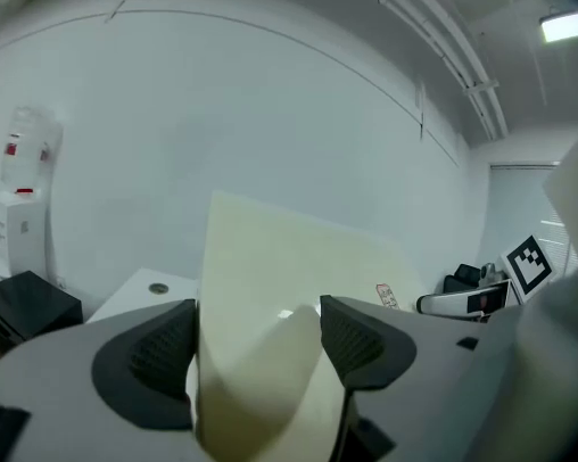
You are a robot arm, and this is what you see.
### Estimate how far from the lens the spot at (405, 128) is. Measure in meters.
Around 1.117 m

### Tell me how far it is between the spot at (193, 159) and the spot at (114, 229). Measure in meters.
Around 0.541 m

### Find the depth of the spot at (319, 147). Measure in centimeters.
Around 88.8 cm

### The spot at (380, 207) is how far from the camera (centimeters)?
Around 112.6 cm

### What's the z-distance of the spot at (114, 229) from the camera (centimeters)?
Around 58.8 cm

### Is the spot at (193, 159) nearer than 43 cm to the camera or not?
No

